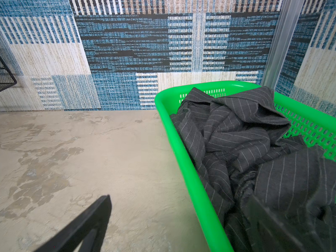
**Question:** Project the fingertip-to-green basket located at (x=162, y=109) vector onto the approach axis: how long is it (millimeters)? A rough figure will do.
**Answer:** 180 mm

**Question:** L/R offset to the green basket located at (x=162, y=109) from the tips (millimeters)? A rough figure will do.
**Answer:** 28 mm to the left

